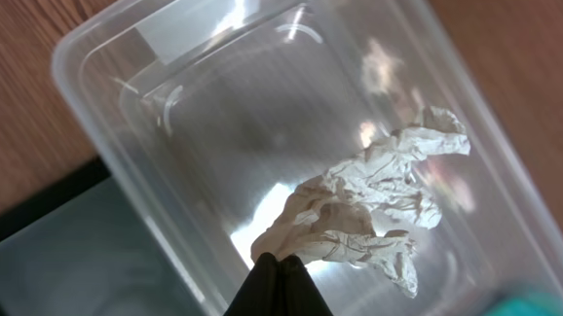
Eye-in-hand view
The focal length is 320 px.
Report the depth value at the surface at 383,75. Answer in cm. Digits only.
27.7
Depth estimate for the surface at 513,137, please. Answer in cm. Digits only.
29.3
I'd like the distance from the camera to the surface at 250,41. Answer in cm. Digits only.
26.2
